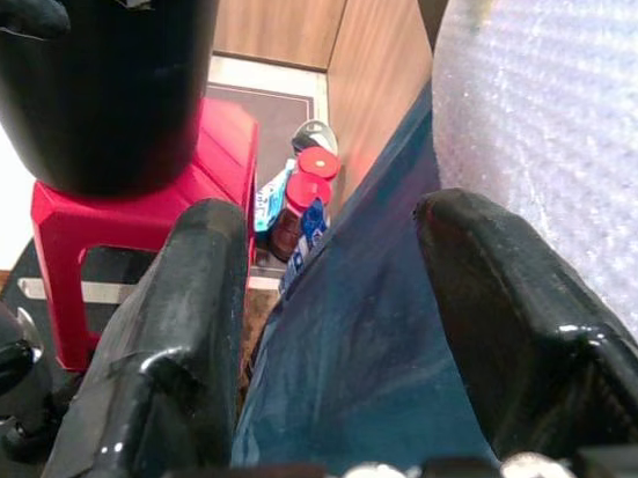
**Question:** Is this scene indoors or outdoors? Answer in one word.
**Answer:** Indoors

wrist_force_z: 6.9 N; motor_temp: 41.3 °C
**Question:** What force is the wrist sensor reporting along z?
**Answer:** The wrist sensor reports 6.9 N along z.

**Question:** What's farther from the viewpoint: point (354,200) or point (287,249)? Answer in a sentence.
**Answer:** Depth comparison of point (354,200) and point (287,249): the farther is point (287,249).

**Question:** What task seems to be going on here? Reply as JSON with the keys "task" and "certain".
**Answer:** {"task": "moving the gripper over or toward a dark blue plastic sheet", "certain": false}

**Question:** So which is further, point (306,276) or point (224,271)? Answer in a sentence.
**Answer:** From the camera's viewpoint, the farther of point (306,276) and point (224,271) is point (306,276).

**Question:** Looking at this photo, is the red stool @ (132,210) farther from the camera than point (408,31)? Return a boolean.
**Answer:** False

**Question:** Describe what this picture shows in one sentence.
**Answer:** Two black gripper fingers reach over a dark blue plastic sheet, with a red stool holding a black container on the left, red-lidded jars behind, and bubble wrap on the right.

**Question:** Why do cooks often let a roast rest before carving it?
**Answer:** Resting helps the meat hold on to its juices when it is cut.

